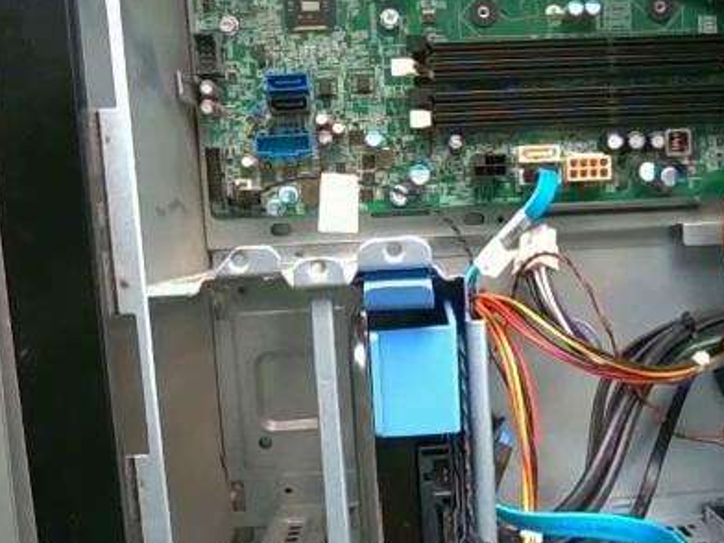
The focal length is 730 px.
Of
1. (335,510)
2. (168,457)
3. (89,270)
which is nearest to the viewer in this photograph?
(89,270)

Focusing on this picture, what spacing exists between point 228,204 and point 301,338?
0.228 feet

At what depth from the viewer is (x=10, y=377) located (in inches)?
13.97

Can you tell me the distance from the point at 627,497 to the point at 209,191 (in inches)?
9.42

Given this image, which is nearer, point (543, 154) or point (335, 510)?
point (335, 510)

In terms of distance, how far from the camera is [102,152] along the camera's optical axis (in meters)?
0.169

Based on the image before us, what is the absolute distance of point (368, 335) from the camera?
0.599ft

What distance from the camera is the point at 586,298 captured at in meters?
0.335

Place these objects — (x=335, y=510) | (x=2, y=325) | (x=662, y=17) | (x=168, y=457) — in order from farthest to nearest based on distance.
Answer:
(x=2, y=325) → (x=662, y=17) → (x=168, y=457) → (x=335, y=510)

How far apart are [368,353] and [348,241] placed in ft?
0.485

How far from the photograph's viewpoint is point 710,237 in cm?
32.2

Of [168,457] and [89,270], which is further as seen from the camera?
[168,457]

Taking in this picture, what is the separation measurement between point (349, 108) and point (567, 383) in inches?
6.37

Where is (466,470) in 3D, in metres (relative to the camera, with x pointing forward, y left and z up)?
(0.188, -0.027, -0.052)

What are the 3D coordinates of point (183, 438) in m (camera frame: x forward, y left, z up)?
(0.278, 0.066, -0.063)

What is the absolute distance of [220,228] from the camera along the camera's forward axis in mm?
331

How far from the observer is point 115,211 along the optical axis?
0.170 m

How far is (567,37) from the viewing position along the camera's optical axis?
0.313 meters

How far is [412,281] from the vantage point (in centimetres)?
17.6

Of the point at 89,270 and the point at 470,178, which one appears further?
the point at 470,178

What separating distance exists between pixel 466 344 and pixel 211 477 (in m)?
0.165

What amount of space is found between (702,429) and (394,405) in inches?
8.90

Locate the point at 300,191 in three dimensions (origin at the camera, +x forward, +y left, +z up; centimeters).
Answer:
(32.3, 2.6, 3.4)
